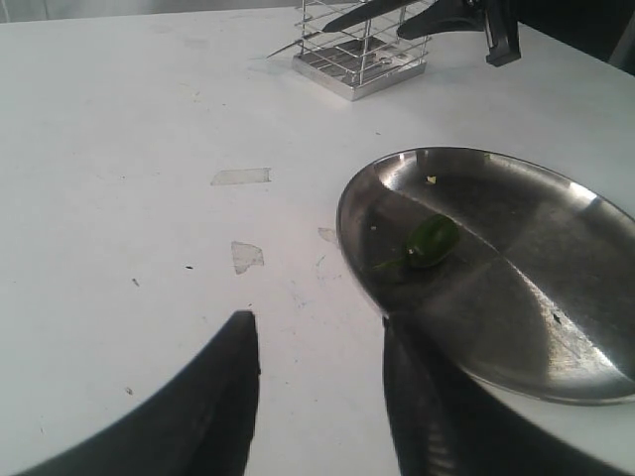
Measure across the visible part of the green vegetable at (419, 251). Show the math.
True size: about 2.5 cm
Endpoints: (408, 239), (432, 265)
Apparent size = sqrt((432 - 408)^2 + (265 - 239)^2) = 35 px
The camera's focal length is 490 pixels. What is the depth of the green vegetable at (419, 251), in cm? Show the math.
Distance = focal length * true size / apparent size = 490 * 2.5 / 35 = 35.0 cm
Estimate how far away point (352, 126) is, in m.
0.507
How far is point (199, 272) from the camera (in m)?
0.318
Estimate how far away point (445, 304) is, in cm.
32.7
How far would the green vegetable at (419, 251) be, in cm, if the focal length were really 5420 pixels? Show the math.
Distance = focal length * true size / apparent size = 5420 * 2.5 / 35 = 387.1 cm
